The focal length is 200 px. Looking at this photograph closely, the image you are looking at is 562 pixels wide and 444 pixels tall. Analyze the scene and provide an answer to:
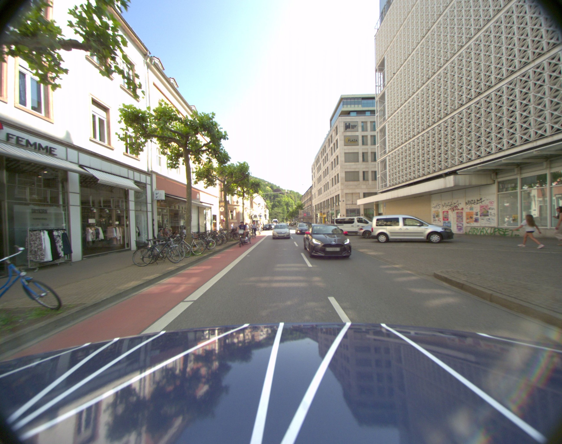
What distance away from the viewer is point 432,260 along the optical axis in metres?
7.67

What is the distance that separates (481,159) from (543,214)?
499 cm

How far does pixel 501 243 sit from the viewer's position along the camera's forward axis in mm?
10451

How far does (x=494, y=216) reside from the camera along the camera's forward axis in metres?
13.3

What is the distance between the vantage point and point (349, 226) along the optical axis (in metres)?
20.3

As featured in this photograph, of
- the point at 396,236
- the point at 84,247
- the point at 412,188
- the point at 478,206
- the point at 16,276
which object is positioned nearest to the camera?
the point at 16,276

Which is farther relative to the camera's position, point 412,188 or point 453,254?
point 412,188

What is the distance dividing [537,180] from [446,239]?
8.39 metres

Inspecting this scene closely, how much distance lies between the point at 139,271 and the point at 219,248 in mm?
5998

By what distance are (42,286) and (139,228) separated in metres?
8.26

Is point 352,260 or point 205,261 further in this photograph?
point 205,261

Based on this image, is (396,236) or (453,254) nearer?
(453,254)

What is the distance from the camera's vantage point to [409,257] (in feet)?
27.6

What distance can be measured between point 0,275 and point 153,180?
1326 cm

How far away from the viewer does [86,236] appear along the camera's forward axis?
983 centimetres

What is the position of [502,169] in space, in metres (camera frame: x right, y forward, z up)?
(13.25, 11.84, 3.27)

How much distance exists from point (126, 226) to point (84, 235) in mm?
2723

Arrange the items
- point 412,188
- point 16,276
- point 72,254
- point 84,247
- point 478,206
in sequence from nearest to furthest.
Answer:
point 16,276
point 72,254
point 84,247
point 478,206
point 412,188

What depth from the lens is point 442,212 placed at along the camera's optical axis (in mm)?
17478

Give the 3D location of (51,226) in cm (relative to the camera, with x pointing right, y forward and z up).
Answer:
(-958, 821, -7)

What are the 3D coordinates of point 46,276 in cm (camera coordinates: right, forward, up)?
(-838, 700, -186)

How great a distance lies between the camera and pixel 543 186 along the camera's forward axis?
12.5 metres

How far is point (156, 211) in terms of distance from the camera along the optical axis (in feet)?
49.4
